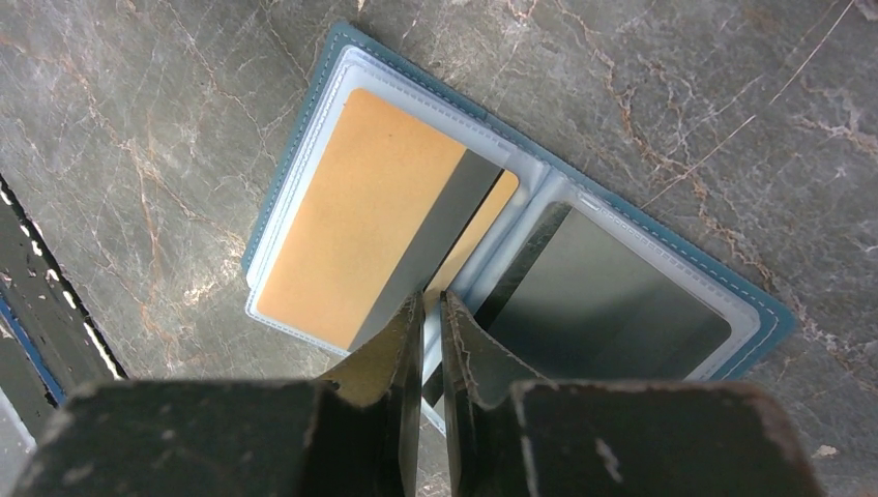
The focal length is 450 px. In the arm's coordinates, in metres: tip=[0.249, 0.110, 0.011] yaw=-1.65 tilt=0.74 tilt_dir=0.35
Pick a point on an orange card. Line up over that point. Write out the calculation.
Orange card: at (362, 228)
Spot straight below the gripper: (432, 300)
Gap right in the image ≈ -0.018 m
Gap up in the image ≈ 0.025 m
Image right, in the arm's axes = (cos(yaw), sin(yaw)) = (cos(-1.65), sin(-1.65)) = (-0.079, -0.997)
Image up, in the arm's axes = (-sin(yaw), cos(yaw)) = (0.997, -0.079)
Move = gap right × image right + gap up × image up = -0.018 × (-0.079, -0.997) + 0.025 × (0.997, -0.079) = (0.026, 0.016) m
New position = tip + move = (0.249, 0.110) + (0.026, 0.016) = (0.275, 0.126) m
Distance to move = √(0.026² + 0.016²) = 0.031 m
Lined up before the move (within 0.02 m)? 0.031 ≥ 0.02, so no
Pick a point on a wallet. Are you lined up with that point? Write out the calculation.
Wallet: at (740, 300)
Spot straight below the gripper: (432, 300)
Gap right in the image ≈ 0.087 m
Gap up in the image ≈ 0.011 m
Image right, in the arm's axes = (cos(yaw), sin(yaw)) = (cos(-1.65), sin(-1.65)) = (-0.079, -0.997)
Image up, in the arm's axes = (-sin(yaw), cos(yaw)) = (0.997, -0.079)
Move = gap right × image right + gap up × image up = 0.087 × (-0.079, -0.997) + 0.011 × (0.997, -0.079) = (0.004, -0.088) m
New position = tip + move = (0.249, 0.110) + (0.004, -0.088) = (0.253, 0.022) m
Distance to move = √(0.004² + (-0.088)²) = 0.088 m
Lined up (within 0.02 m)? 0.088 ≥ 0.02, so no
